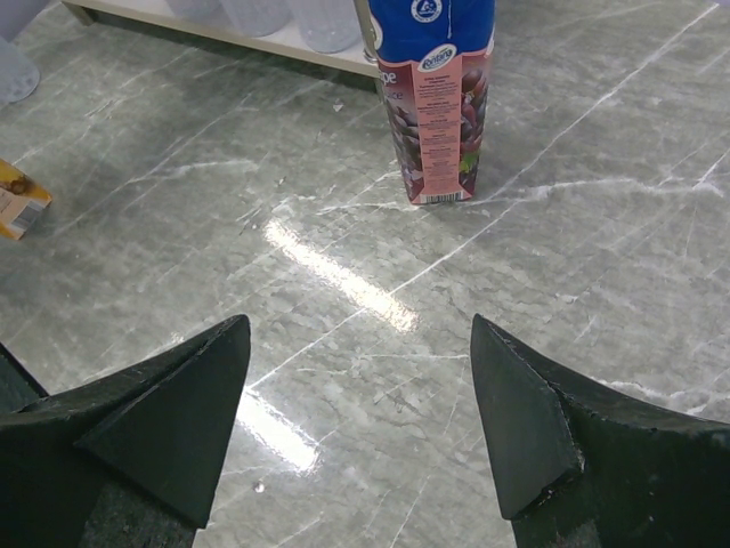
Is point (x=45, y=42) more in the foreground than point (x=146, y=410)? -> no
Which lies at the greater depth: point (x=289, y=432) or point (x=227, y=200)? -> point (x=227, y=200)
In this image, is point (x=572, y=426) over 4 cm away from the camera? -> yes
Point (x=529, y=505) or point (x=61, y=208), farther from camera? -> point (x=61, y=208)
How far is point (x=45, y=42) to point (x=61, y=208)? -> about 28 cm
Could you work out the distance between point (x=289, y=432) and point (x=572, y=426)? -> about 35 cm
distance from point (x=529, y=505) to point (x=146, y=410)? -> about 8 cm
